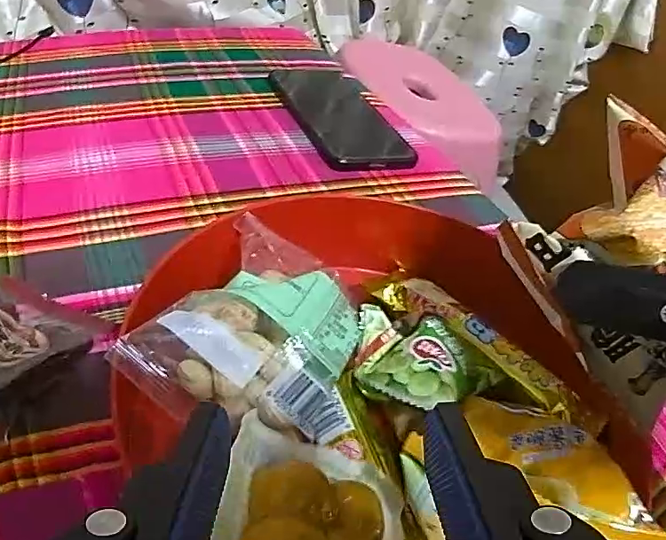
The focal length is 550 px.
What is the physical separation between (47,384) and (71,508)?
0.059 metres

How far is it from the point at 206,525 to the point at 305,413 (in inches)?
3.99

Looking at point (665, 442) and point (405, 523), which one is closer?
point (405, 523)

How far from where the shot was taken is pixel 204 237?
8.95 inches

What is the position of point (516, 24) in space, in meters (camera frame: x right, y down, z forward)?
(0.299, -0.400, 0.789)

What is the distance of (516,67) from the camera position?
2.737 feet

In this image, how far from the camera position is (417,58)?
762mm

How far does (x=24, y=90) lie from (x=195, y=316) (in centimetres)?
35.0

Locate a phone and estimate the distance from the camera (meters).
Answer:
(344,119), 0.438 meters

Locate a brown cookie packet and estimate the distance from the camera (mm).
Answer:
[6, 358], 193 mm

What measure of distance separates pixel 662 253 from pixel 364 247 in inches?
6.80

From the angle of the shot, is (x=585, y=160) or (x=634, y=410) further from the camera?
(x=585, y=160)

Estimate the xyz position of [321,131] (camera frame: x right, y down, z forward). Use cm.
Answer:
(-0.9, -10.7, 41.3)

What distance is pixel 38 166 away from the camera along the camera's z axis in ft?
1.061

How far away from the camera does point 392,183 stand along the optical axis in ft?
1.300

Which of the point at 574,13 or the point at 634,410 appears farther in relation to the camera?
the point at 574,13

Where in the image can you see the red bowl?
(184, 287)

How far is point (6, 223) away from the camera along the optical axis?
0.276 metres

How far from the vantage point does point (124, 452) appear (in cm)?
14.7

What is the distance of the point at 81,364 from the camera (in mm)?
225
